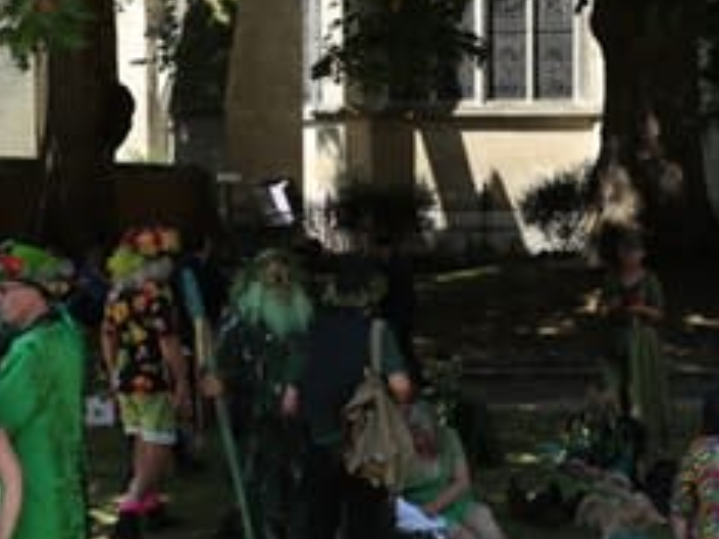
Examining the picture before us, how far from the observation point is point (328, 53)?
24297mm

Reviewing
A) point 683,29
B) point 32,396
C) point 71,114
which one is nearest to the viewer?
point 32,396

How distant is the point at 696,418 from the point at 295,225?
1196 centimetres

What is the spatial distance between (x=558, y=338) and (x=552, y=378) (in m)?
1.72

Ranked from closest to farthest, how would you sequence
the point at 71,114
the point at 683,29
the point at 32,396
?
the point at 32,396 < the point at 71,114 < the point at 683,29

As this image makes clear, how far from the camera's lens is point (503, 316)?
61.7 feet

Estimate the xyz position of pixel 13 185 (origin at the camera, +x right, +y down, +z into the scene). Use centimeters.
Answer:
(-461, -112, 2132)

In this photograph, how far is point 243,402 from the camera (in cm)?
825

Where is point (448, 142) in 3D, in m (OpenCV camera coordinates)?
(1.74, -2.49, 30.83)

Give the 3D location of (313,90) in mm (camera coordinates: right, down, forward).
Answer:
(-918, -3619, 31986)

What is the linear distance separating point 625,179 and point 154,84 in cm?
2179

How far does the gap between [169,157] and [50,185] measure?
21502mm

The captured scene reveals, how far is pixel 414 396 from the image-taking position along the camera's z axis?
8.01 m

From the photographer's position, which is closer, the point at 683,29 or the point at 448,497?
the point at 448,497

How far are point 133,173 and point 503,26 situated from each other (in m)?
10.2

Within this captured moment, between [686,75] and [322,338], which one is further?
[686,75]

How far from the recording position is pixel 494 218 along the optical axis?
3064cm

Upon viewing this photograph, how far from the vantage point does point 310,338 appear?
7351 millimetres

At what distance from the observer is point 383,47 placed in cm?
2272

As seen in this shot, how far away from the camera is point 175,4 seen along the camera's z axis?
37.8m

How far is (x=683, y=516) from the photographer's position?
24.0 feet

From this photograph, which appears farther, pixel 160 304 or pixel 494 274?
pixel 494 274

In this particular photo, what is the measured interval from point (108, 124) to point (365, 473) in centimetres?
894
